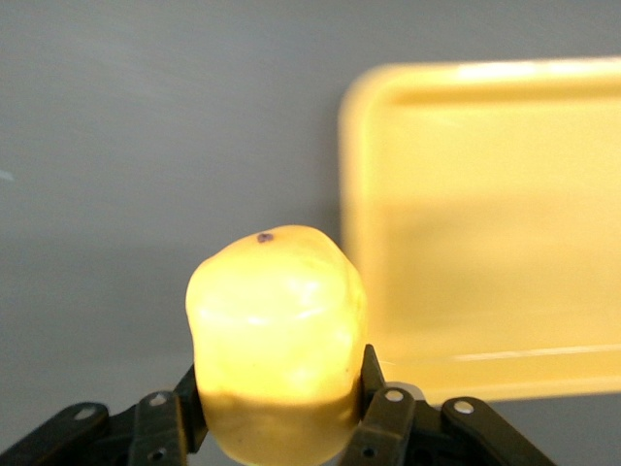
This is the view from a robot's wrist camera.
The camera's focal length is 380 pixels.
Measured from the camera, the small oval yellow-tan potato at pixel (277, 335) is 12 cm away.
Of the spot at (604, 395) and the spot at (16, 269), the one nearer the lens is the spot at (16, 269).
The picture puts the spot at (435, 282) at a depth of 30 cm.
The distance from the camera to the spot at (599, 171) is 29 cm.
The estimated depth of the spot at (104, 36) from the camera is 25 cm.
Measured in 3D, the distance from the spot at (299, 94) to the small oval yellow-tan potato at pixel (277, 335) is 20 cm.
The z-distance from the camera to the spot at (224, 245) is 29 cm.
